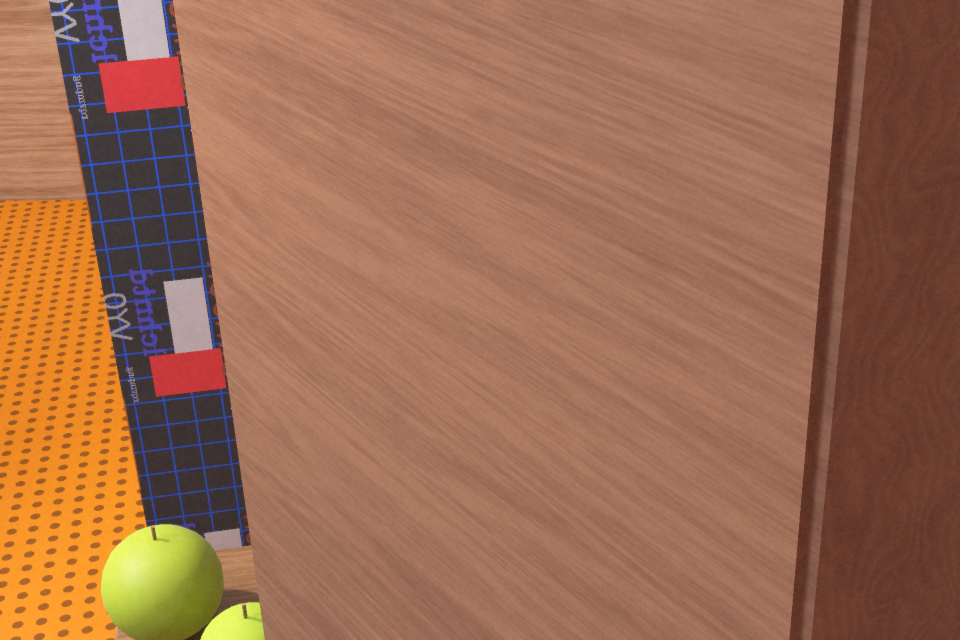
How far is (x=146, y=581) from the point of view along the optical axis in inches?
35.10

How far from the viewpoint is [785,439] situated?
0.38 metres

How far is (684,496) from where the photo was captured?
0.43 meters

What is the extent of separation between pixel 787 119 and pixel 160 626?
0.66 m

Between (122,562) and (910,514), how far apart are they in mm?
612

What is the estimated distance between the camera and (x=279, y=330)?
2.130 ft

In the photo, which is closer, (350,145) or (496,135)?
(496,135)

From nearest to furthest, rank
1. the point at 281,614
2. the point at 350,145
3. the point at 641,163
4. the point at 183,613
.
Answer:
the point at 641,163 < the point at 350,145 < the point at 281,614 < the point at 183,613

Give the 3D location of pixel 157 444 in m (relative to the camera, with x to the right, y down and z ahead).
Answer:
(-0.283, 0.109, 1.255)

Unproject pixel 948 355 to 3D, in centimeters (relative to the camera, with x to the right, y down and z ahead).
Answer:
(12.7, 1.0, 38.9)

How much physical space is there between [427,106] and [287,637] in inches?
15.45

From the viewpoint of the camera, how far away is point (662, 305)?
1.333 feet

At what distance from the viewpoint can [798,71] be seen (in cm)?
33.5

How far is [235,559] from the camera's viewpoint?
100.6cm

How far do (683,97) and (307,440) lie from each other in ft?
1.11

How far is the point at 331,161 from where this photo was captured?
0.55 meters

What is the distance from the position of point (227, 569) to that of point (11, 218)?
8.200 ft

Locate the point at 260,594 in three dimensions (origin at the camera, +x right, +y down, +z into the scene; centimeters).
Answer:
(-12.1, 15.2, 79.1)

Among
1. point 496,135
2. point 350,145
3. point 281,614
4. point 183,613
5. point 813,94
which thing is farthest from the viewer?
point 183,613

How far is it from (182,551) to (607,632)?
47.9cm

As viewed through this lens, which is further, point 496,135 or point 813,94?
point 496,135

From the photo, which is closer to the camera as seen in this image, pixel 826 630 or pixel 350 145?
pixel 826 630

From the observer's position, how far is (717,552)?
0.42 metres
